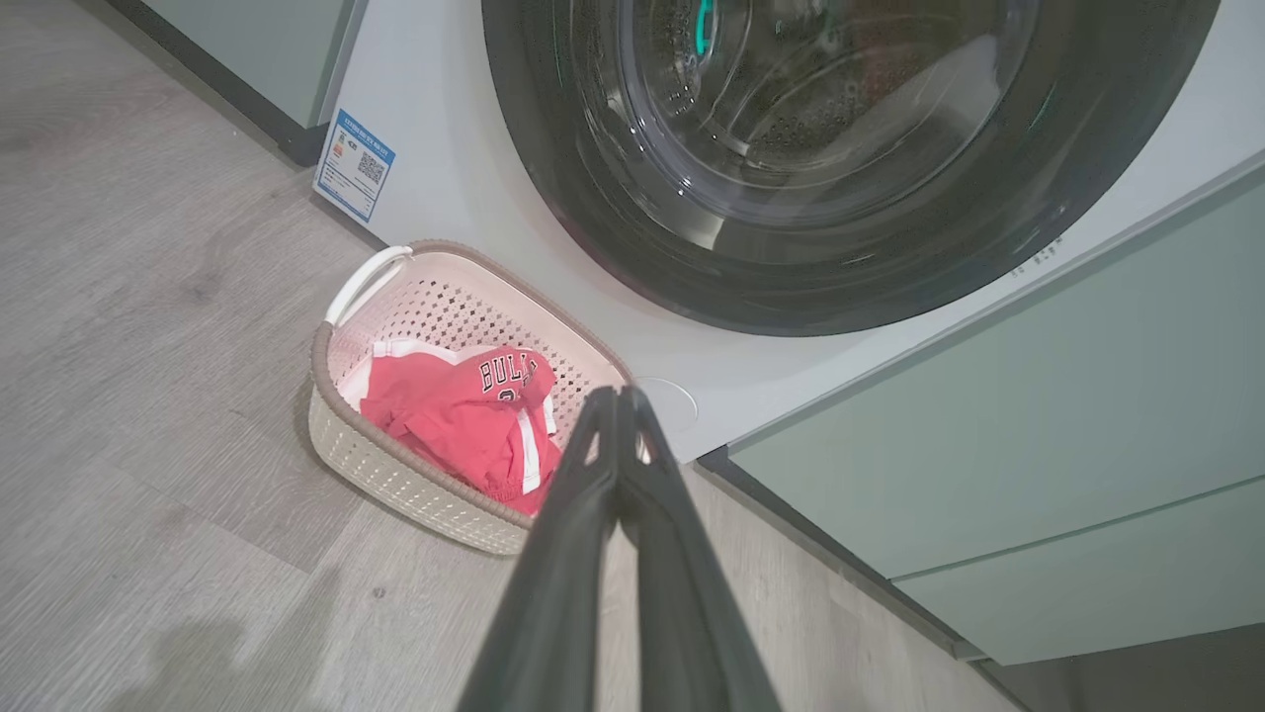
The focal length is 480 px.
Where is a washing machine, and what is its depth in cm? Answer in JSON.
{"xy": [779, 179], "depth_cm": 45.3}
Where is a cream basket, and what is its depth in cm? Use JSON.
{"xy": [428, 293], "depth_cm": 52.2}
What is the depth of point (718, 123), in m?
0.44
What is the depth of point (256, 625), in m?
0.36
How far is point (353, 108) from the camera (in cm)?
48.3
